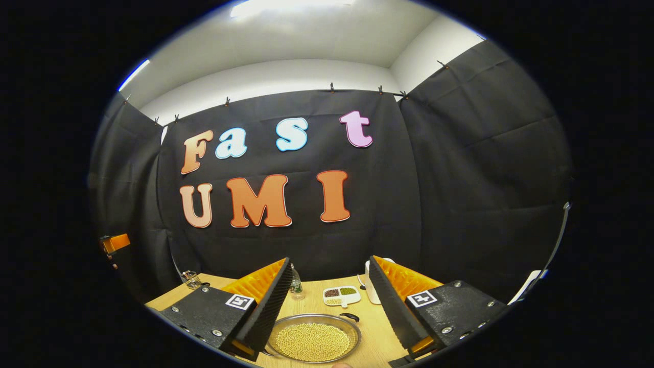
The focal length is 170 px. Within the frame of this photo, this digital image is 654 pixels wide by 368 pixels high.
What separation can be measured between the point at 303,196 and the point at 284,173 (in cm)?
17.7

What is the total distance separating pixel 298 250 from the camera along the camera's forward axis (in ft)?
2.74

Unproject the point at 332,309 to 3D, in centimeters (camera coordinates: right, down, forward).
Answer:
(1.7, 54.5, 47.2)

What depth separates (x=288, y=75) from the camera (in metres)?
1.27

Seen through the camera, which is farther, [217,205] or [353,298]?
[217,205]

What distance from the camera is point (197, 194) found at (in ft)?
2.48

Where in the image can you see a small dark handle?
(351, 316)

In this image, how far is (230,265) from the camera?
2.456 feet

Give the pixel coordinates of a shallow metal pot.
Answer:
(314,340)

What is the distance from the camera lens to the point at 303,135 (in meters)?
0.93

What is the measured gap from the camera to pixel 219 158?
82.6 cm

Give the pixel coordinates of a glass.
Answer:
(191, 279)

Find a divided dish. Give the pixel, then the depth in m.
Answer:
[341,293], 0.571 m

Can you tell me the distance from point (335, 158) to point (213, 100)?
1.34m

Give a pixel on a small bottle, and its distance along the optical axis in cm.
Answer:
(295, 286), 55.5 cm

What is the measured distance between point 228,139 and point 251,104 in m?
0.36

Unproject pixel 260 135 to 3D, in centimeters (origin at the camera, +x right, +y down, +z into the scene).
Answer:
(-41.1, -36.2, 89.7)

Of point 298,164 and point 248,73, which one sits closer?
point 298,164

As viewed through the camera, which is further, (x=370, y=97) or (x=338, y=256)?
(x=370, y=97)

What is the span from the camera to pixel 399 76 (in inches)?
60.46

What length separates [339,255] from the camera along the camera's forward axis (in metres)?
0.85

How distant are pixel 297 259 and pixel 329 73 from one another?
1.95 metres
